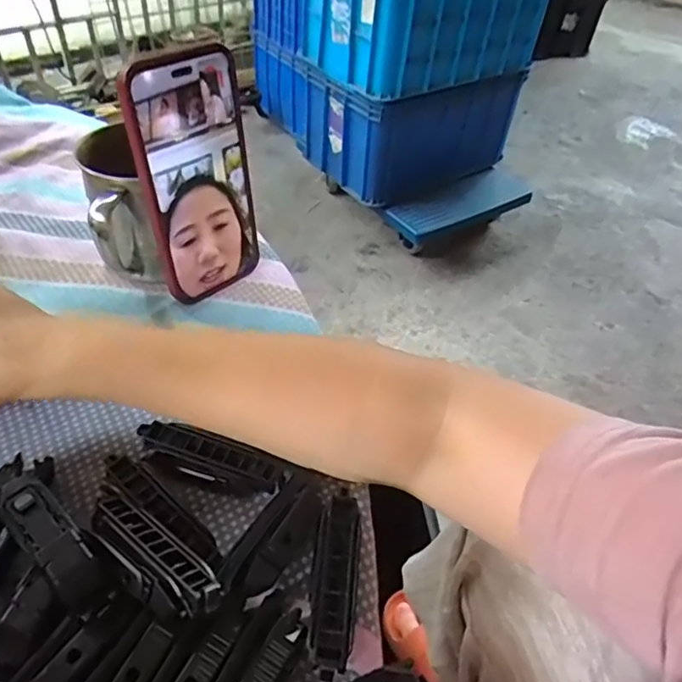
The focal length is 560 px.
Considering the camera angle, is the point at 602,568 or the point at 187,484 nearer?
the point at 602,568

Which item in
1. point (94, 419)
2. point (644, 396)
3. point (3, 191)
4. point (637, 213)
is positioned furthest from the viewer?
point (637, 213)

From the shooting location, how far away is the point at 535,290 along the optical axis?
1733mm

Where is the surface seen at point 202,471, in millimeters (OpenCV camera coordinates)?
(-73, 68, 290)

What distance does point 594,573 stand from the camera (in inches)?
9.19

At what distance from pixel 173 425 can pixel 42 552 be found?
0.289 ft

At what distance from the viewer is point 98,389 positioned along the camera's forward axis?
0.934ft

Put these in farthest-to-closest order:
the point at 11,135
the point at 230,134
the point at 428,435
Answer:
1. the point at 11,135
2. the point at 230,134
3. the point at 428,435

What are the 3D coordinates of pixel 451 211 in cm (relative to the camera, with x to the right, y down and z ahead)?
(36.2, -42.7, 185.2)

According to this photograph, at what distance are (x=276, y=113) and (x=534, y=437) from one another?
2456 mm

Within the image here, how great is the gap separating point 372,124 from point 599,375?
0.909 meters

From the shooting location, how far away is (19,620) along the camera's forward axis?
0.751 ft

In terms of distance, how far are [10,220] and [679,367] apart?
1.679 m

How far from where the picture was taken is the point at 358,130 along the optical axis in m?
1.603

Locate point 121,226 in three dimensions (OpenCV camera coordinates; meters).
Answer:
(-0.157, -0.082, 0.393)

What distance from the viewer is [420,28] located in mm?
1403

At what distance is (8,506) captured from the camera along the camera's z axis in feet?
0.784

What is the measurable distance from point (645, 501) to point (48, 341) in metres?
0.279

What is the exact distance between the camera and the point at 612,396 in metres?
1.451

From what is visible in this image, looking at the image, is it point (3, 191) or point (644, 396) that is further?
point (644, 396)

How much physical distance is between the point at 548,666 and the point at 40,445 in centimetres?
32.3

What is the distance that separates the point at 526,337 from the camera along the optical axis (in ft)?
5.201

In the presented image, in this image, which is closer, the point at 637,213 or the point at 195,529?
the point at 195,529
